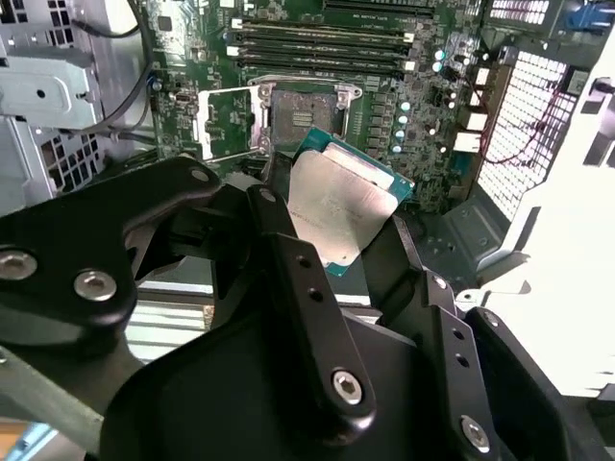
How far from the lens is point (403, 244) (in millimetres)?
139

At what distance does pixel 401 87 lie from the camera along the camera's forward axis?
0.341 m

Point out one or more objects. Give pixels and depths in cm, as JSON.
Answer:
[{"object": "cpu", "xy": [339, 204], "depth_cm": 14.9}, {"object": "dark square socket", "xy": [304, 108], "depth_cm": 35.1}]

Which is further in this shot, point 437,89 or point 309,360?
point 437,89

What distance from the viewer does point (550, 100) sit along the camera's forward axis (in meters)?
0.240

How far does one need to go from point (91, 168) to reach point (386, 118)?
0.964 ft

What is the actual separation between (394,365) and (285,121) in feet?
0.999

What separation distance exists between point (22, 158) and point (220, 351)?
0.321 m

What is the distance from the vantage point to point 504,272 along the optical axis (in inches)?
10.44

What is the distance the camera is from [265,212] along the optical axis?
4.16 inches

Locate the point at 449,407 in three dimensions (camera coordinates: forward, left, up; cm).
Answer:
(7.2, -2.7, -3.4)

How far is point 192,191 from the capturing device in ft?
0.330

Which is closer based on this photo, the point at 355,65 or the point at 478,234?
the point at 478,234

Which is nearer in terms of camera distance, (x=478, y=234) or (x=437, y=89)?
(x=478, y=234)

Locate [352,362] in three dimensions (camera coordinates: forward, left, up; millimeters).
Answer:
(70, -8, -25)

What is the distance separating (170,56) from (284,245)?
30.8 centimetres

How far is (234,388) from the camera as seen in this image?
6.4 centimetres

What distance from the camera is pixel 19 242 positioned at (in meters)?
0.065
